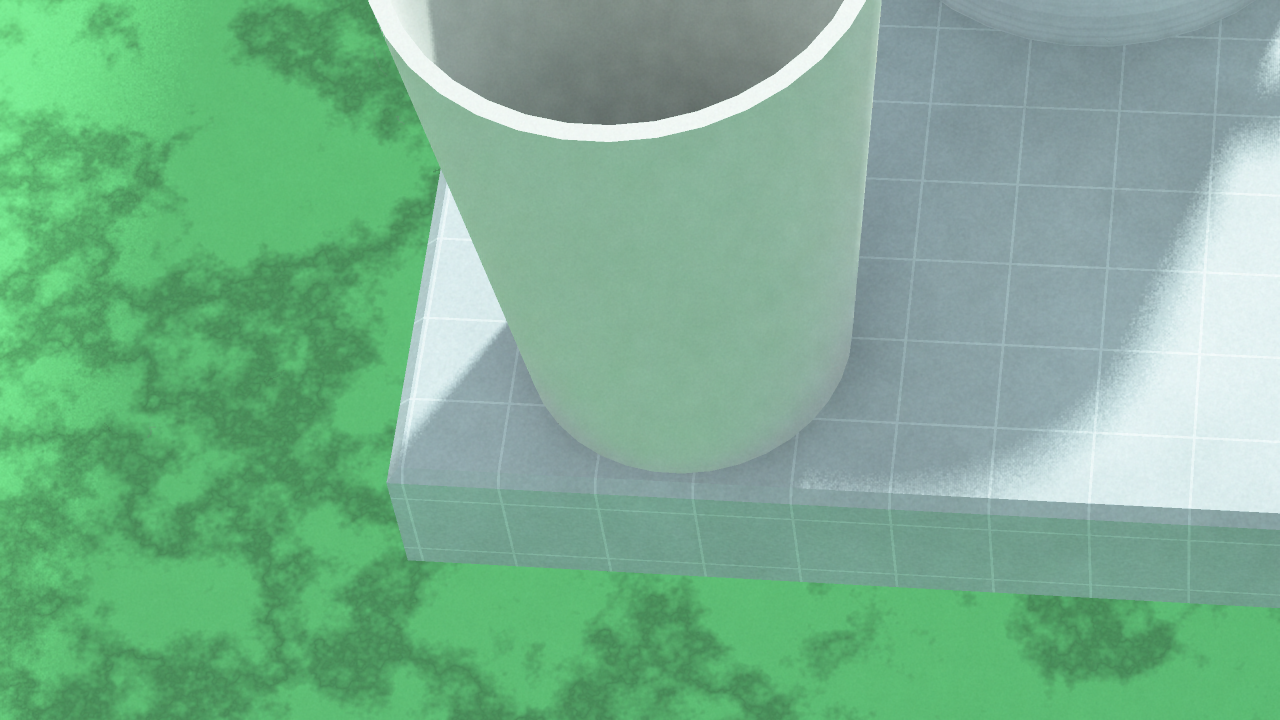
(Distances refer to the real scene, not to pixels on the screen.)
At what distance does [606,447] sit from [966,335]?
0.212ft

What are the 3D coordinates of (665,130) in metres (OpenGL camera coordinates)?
(0.004, 0.033, -0.665)

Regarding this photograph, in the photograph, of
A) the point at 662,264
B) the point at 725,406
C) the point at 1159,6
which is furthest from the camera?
the point at 1159,6

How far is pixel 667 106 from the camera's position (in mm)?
772

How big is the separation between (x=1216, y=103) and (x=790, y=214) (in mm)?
125

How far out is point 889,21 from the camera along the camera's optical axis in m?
0.812

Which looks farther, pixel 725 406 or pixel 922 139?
pixel 922 139

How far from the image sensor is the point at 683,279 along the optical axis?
70.4 cm

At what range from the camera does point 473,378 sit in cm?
78.0

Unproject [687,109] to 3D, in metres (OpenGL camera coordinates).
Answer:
(0.008, 0.042, -0.772)

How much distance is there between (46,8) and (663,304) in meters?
1.129

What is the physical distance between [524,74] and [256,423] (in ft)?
3.118

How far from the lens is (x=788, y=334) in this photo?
0.734m

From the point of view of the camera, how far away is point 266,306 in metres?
1.719

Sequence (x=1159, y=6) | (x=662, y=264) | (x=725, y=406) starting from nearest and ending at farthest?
(x=662, y=264)
(x=725, y=406)
(x=1159, y=6)

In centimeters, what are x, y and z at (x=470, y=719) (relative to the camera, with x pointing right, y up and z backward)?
(-6.0, -12.7, -161.4)

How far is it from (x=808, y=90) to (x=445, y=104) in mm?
54

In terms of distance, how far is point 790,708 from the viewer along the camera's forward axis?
1604 millimetres

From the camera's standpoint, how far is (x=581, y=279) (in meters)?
0.707

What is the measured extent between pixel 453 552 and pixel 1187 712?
0.834m

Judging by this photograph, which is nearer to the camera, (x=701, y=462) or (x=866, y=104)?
(x=866, y=104)

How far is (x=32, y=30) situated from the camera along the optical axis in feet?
5.909

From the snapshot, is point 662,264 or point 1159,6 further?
point 1159,6
